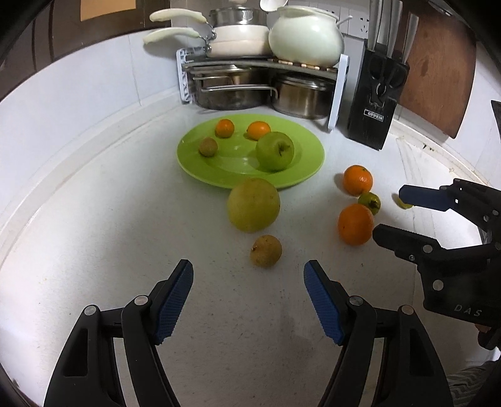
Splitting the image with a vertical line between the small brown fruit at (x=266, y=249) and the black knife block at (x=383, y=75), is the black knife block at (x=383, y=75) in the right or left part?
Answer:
Right.
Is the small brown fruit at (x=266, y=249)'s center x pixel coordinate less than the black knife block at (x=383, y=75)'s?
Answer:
Yes.
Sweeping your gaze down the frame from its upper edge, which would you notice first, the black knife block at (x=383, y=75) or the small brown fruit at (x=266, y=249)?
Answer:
The black knife block.
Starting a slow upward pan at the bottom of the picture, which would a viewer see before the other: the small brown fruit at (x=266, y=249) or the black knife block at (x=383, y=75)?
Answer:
The small brown fruit.
